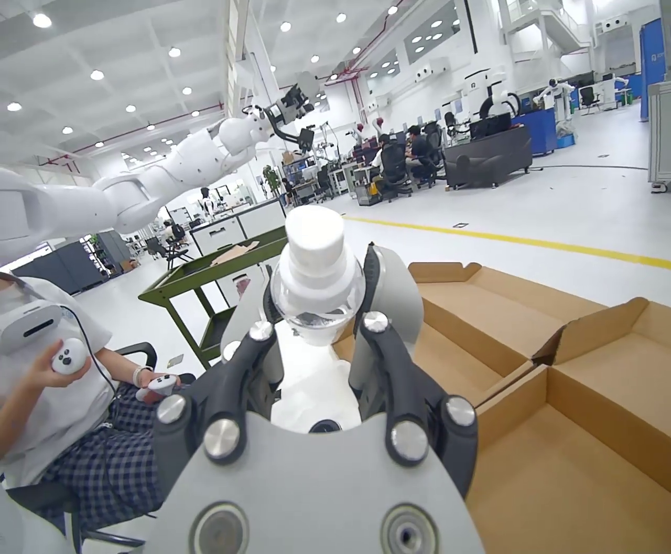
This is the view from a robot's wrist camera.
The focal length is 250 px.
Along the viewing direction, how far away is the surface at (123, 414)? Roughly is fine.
roughly 63 centimetres
